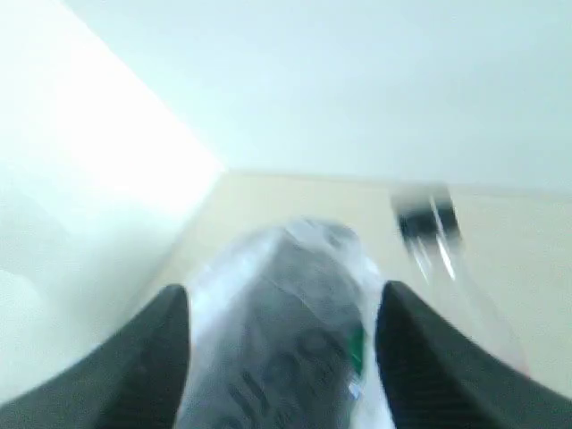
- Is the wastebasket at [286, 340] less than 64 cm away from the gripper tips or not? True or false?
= True
